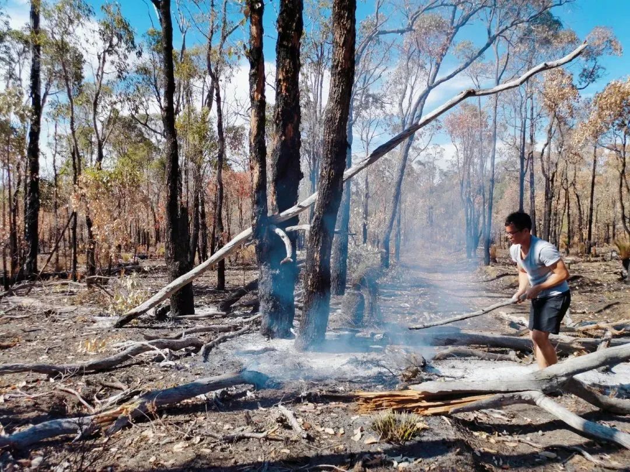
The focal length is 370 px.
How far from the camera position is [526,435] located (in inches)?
126

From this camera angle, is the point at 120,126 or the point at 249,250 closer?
the point at 249,250

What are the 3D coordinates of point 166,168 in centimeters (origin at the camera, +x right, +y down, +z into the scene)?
(-277, -127, 689)

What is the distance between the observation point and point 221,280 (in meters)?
10.8

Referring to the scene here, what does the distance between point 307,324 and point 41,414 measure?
279cm

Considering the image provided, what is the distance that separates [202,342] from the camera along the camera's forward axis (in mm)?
5191

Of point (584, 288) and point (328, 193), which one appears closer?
point (328, 193)

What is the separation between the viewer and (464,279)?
52.2 feet

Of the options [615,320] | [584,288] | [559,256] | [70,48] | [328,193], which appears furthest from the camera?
[70,48]

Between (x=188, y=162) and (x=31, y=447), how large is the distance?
1101 centimetres

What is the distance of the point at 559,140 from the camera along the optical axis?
20188 millimetres

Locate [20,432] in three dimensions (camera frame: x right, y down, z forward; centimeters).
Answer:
(-214, 143, 269)

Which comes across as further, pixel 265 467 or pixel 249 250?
pixel 249 250

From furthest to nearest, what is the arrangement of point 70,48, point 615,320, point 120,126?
point 120,126, point 70,48, point 615,320

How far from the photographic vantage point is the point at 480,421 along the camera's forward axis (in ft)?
11.1

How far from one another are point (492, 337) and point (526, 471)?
7.79 ft

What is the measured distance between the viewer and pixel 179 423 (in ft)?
10.5

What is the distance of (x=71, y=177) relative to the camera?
715 inches

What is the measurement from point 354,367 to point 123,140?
24350 mm

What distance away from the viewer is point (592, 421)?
10.6 feet

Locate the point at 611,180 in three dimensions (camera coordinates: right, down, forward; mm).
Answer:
(24849, -4676, 31016)

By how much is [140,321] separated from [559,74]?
18516mm

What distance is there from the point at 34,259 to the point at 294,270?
11.5m
